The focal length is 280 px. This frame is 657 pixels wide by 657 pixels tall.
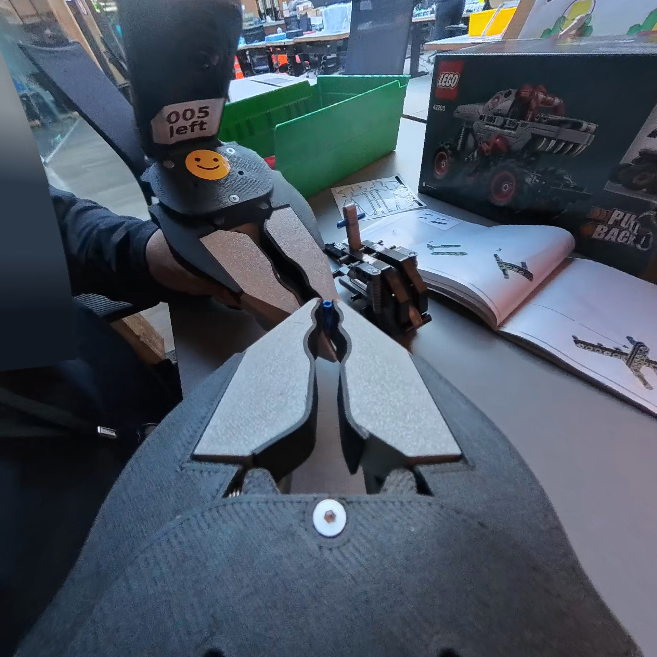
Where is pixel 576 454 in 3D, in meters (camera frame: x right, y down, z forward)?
(0.142, 0.072, 0.158)

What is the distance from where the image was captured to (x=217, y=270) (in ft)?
0.491

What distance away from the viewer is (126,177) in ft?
10.200

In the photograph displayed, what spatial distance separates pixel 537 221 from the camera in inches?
11.20

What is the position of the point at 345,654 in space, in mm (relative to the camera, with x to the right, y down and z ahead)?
(2, 43, 36)

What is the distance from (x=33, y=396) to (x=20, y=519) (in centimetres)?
7.3

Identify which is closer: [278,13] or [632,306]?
[632,306]

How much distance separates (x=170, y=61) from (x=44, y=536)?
25.5 cm

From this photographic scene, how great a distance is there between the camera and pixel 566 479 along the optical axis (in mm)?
150

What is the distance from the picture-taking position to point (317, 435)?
0.182m

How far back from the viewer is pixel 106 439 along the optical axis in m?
0.212

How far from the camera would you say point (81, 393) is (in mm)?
209

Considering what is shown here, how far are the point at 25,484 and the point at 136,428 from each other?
0.081m

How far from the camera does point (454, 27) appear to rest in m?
3.170

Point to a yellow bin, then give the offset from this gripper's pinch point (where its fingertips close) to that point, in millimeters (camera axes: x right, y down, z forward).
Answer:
[487,21], offset (982, -1886, 1552)

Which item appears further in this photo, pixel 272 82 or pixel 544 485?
pixel 272 82

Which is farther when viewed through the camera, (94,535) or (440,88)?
(440,88)

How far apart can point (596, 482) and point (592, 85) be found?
281mm
